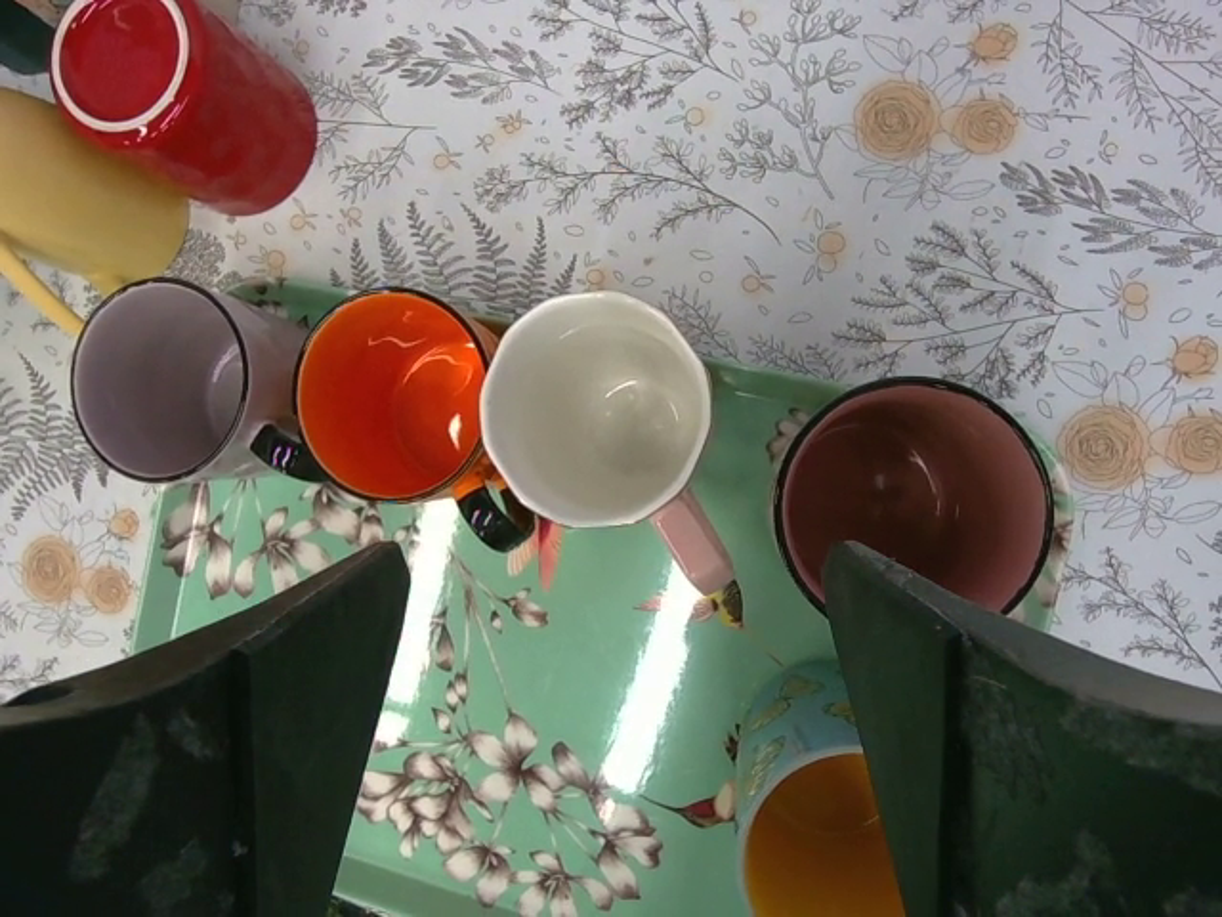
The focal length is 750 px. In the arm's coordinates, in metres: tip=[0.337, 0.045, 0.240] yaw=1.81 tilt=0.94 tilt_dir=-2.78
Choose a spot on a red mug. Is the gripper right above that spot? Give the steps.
Red mug: pixel (155, 77)
Going straight down, the gripper lands at: (670, 540)
Offset right in the picture: about -0.227 m
Offset up in the picture: about 0.206 m
Picture right, in the arm's axes = (cos(yaw), sin(yaw)) = (cos(1.81), sin(1.81)) = (-0.237, 0.972)
Picture up, in the arm's axes = (-sin(yaw), cos(yaw)) = (-0.972, -0.237)
Move = offset right * picture right + offset up * picture up = -0.227 * (-0.237, 0.972) + 0.206 * (-0.972, -0.237) = (-0.146, -0.269) m
New position = tip + move = (0.337, 0.045) + (-0.146, -0.269) = (0.191, -0.224) m
Distance to move = sqrt((-0.146)^2 + (-0.269)^2) = 0.306 m
Lined up (within 0.02 m)? 0.306 >= 0.02, so no
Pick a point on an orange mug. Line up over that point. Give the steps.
Orange mug: pixel (392, 367)
Going straight down, the gripper lands at: (670, 540)
Offset right in the picture: about -0.144 m
Offset up in the picture: about 0.082 m
Picture right, in the arm's axes = (cos(yaw), sin(yaw)) = (cos(1.81), sin(1.81)) = (-0.237, 0.972)
Picture up, in the arm's axes = (-sin(yaw), cos(yaw)) = (-0.972, -0.237)
Move = offset right * picture right + offset up * picture up = -0.144 * (-0.237, 0.972) + 0.082 * (-0.972, -0.237) = (-0.046, -0.159) m
New position = tip + move = (0.337, 0.045) + (-0.046, -0.159) = (0.291, -0.114) m
Distance to move = sqrt((-0.046)^2 + (-0.159)^2) = 0.166 m
Lined up before the move (within 0.02 m)? 0.166 >= 0.02, so no
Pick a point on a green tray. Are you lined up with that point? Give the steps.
Green tray: pixel (566, 711)
Going straight down, the gripper lands at: (670, 540)
Offset right in the picture: about -0.064 m
Offset up in the picture: about -0.090 m
Picture right, in the arm's axes = (cos(yaw), sin(yaw)) = (cos(1.81), sin(1.81)) = (-0.237, 0.972)
Picture up, in the arm's axes = (-sin(yaw), cos(yaw)) = (-0.972, -0.237)
Move = offset right * picture right + offset up * picture up = -0.064 * (-0.237, 0.972) + (-0.090) * (-0.972, -0.237) = (0.103, -0.041) m
New position = tip + move = (0.337, 0.045) + (0.103, -0.041) = (0.440, 0.004) m
Distance to move = sqrt(0.103^2 + (-0.041)^2) = 0.111 m
Lined up (within 0.02 m)? 0.111 >= 0.02, so no
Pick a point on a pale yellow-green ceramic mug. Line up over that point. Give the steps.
Pale yellow-green ceramic mug: pixel (83, 211)
Going straight down, the gripper lands at: (670, 540)
Offset right in the picture: about -0.291 m
Offset up in the picture: about 0.161 m
Picture right, in the arm's axes = (cos(yaw), sin(yaw)) = (cos(1.81), sin(1.81)) = (-0.237, 0.972)
Picture up, in the arm's axes = (-sin(yaw), cos(yaw)) = (-0.972, -0.237)
Move = offset right * picture right + offset up * picture up = -0.291 * (-0.237, 0.972) + 0.161 * (-0.972, -0.237) = (-0.088, -0.321) m
New position = tip + move = (0.337, 0.045) + (-0.088, -0.321) = (0.249, -0.276) m
Distance to move = sqrt((-0.088)^2 + (-0.321)^2) = 0.333 m
Lined up before the move (within 0.02 m)? 0.333 >= 0.02, so no
